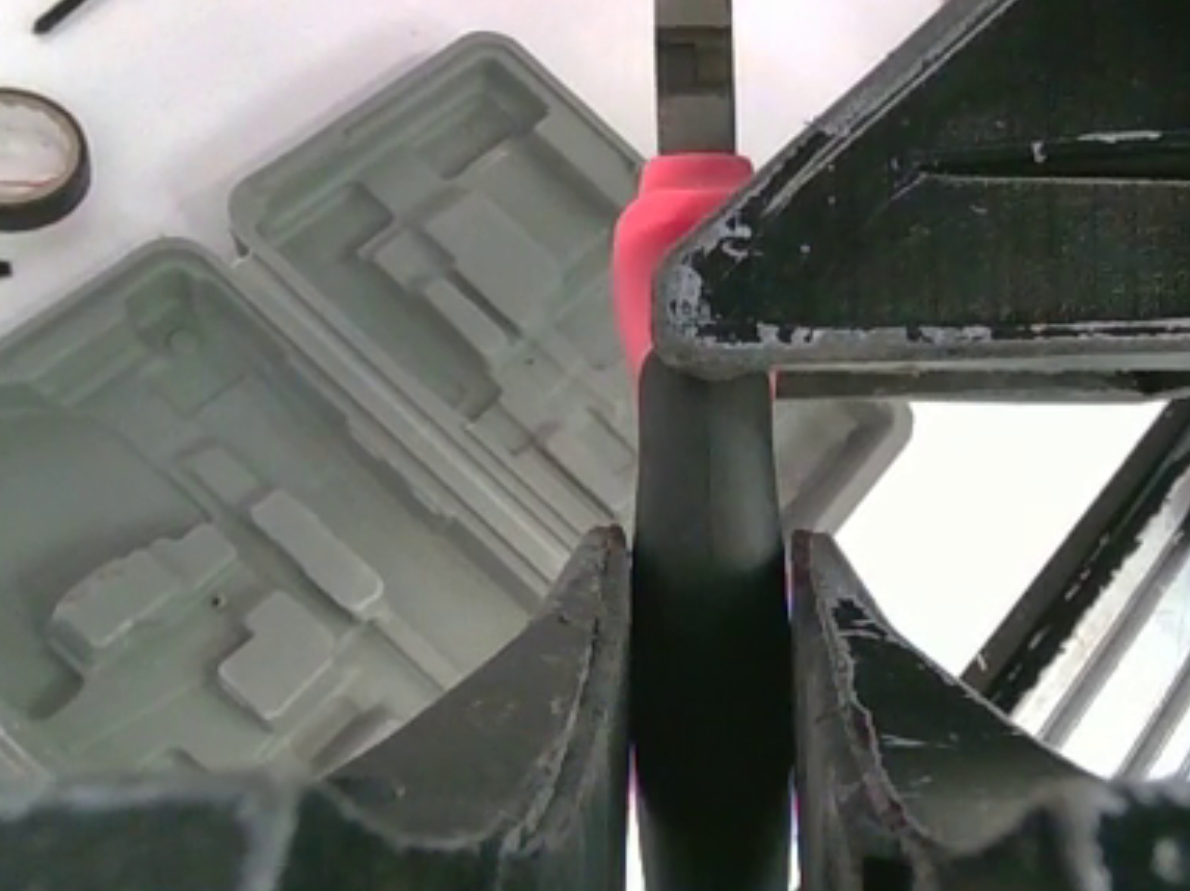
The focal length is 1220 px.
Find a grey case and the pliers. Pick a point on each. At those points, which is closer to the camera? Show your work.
Grey case: at (210, 521), depth ~ 32.8 cm
Pliers: at (708, 584), depth ~ 13.5 cm
Compare the depths: 13.5 < 32.8
Closer: pliers
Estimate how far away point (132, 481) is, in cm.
32.6
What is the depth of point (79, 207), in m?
0.358
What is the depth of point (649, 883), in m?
0.137
